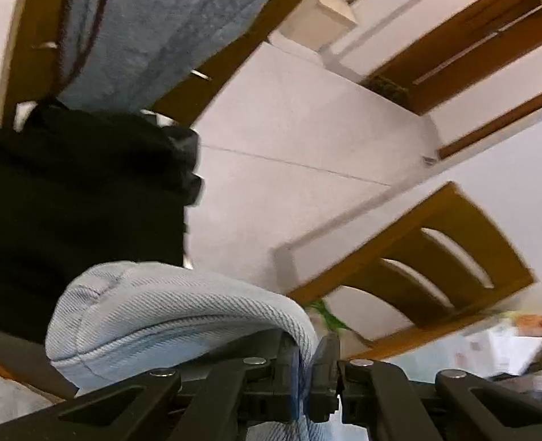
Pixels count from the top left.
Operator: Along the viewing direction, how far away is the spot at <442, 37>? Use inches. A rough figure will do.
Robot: Looks like 100 inches.
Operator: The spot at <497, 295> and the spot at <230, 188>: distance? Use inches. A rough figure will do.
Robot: My estimate is 40 inches.
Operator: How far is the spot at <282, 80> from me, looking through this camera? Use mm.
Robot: The camera is 2135 millimeters from the spot at <282, 80>.
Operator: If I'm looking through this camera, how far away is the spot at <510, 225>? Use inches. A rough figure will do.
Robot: Somewhere near 37 inches.
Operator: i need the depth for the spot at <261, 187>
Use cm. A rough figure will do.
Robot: 170 centimeters, roughly.
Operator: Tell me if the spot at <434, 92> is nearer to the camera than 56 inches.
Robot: No
